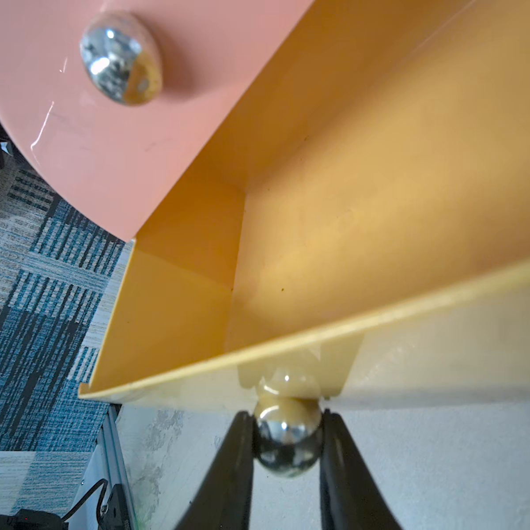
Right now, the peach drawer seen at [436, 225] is 8.6 cm from the gripper tips.
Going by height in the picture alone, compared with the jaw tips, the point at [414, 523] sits lower.
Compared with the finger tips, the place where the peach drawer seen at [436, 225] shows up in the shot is higher.
